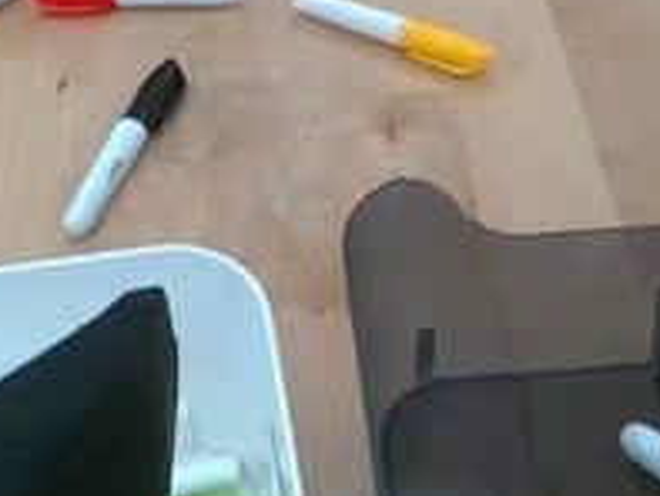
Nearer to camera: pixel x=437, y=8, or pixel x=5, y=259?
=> pixel x=5, y=259
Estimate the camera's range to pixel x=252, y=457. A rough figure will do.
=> 12 inches
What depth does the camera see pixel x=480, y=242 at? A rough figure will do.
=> 11 inches
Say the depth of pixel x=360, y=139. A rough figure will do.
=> 16 inches
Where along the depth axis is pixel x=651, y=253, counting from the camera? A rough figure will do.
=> 12 inches
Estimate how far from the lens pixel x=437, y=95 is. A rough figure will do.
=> 16 inches
